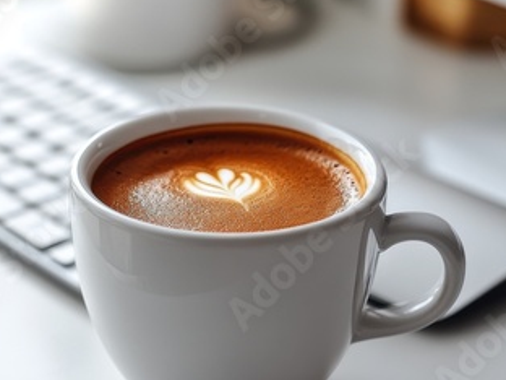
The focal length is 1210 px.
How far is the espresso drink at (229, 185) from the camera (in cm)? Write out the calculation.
Edge pixels: (92, 178), (364, 178)
Physical size ≈ 10.0 cm
Size in pixels = 364 - 92 = 272 px
Distance = focal length × physical size / size in pixels = 1210 × 10.0 / 272 = 44.5 cm
